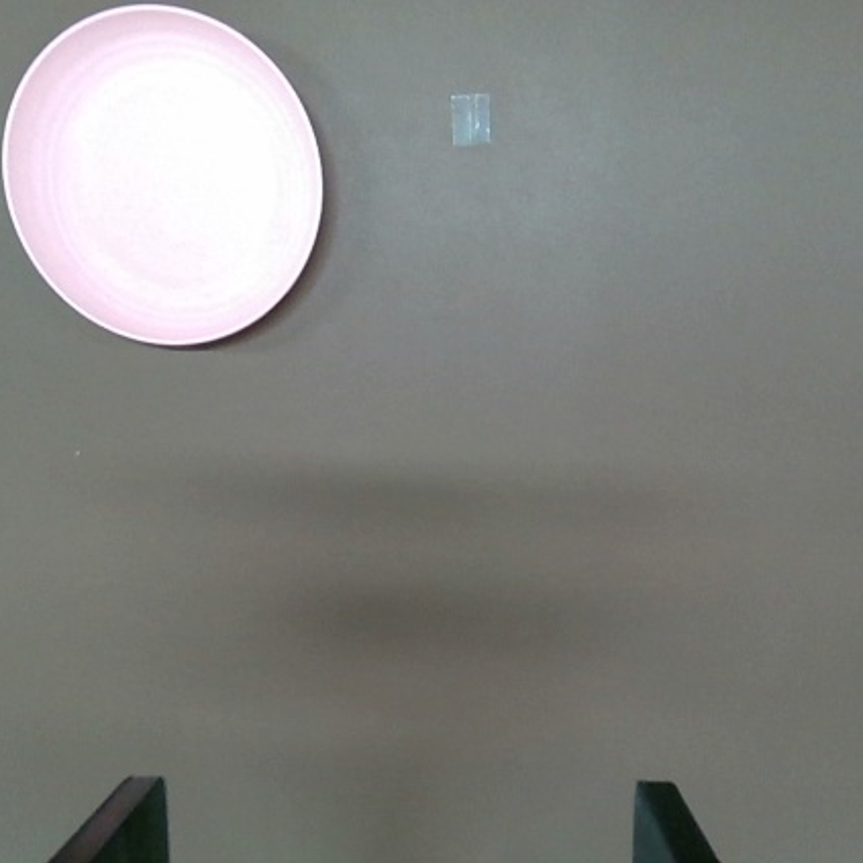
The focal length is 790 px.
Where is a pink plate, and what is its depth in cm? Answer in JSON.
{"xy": [164, 184], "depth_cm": 50.1}
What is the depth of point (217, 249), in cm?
51.1
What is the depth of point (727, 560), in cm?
56.7
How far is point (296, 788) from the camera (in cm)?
61.8
